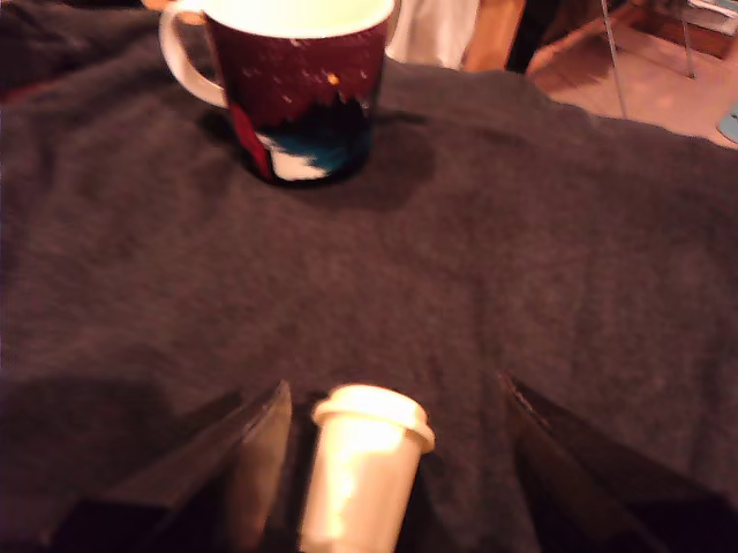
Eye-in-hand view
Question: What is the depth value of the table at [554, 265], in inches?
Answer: Approximately 9.0in.

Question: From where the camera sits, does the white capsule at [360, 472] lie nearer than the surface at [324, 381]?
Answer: Yes.

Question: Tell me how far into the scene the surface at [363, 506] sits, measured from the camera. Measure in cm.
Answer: Approximately 13.7cm.

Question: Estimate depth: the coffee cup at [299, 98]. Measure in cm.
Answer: Approximately 22.0cm.

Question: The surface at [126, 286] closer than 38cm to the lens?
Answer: Yes.

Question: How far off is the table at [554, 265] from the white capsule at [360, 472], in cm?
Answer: Approximately 13.5cm.

